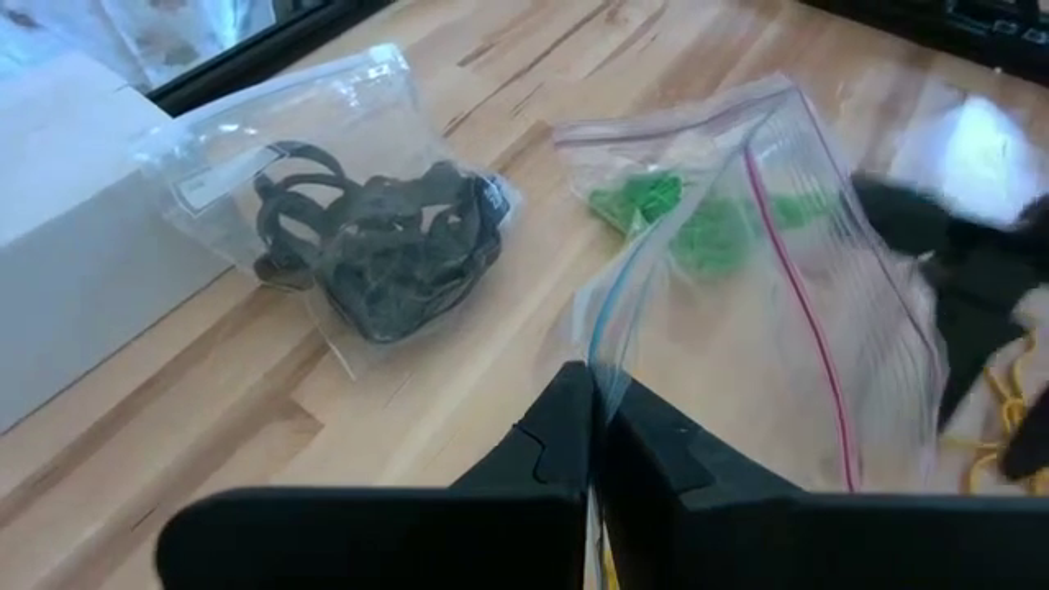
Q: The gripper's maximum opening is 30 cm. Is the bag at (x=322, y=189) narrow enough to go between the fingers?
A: yes
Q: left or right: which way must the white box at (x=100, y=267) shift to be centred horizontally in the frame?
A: right
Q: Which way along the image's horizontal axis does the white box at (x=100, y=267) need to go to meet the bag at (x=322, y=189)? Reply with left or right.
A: right
